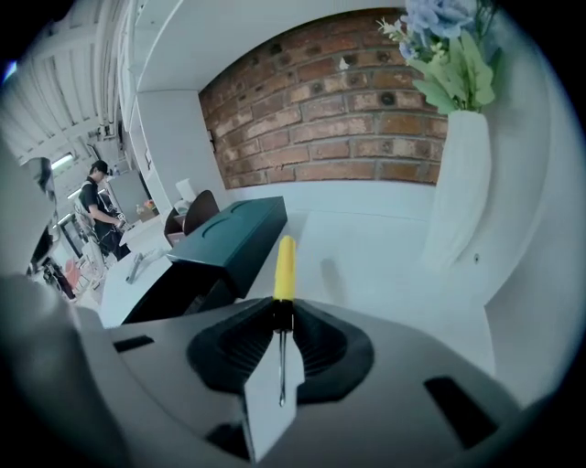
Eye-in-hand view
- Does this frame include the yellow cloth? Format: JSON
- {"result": false}
- Does the camera see point x=396, y=271 at a greater distance than the slim yellow-handled screwdriver near x=287, y=268? Format: JSON
- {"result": true}
